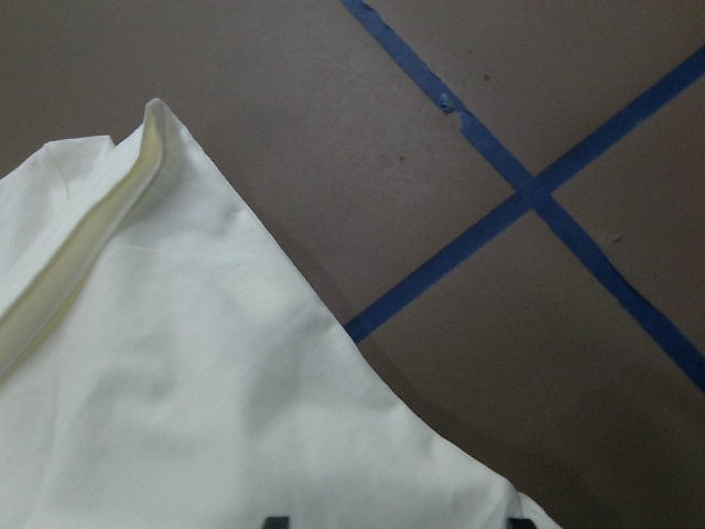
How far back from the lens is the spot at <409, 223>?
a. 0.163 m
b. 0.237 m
b.
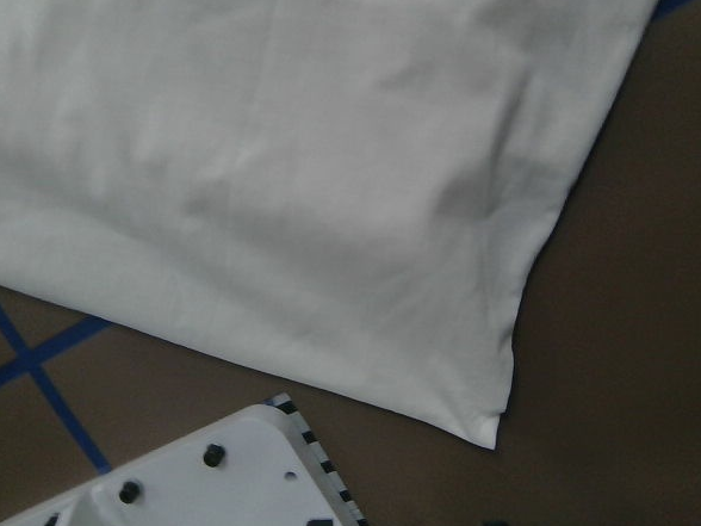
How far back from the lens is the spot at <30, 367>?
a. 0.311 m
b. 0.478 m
a.
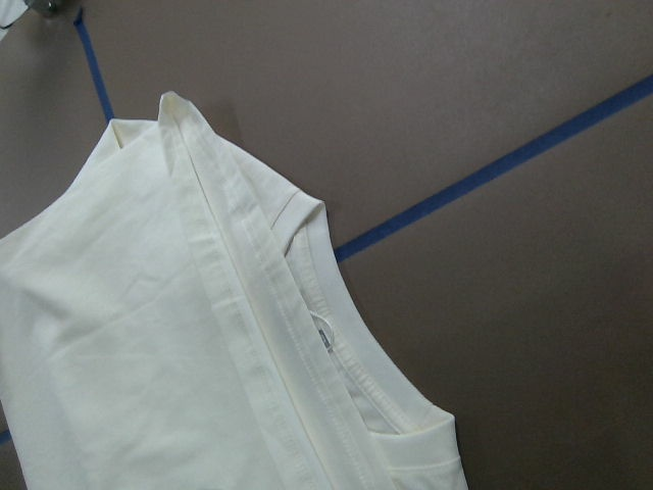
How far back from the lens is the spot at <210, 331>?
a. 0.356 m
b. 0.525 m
a.
